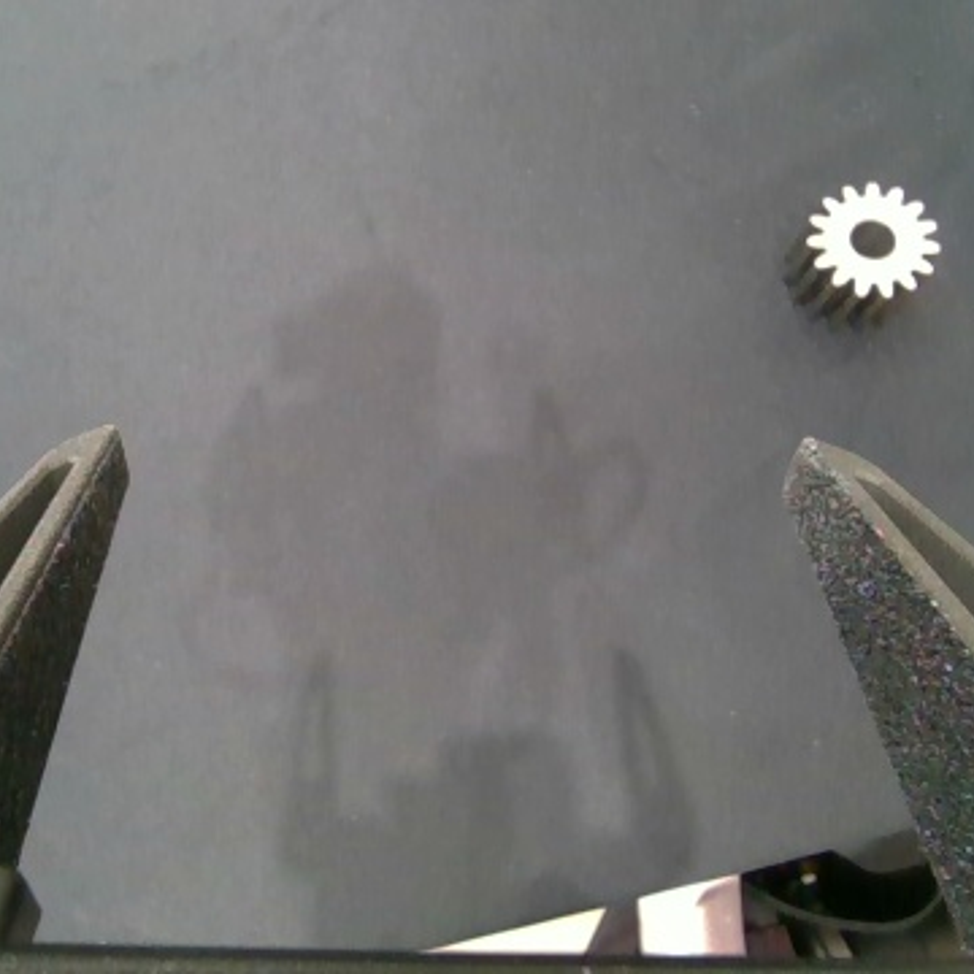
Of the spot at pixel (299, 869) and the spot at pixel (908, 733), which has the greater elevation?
The spot at pixel (908, 733)
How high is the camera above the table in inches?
About 12.1 inches
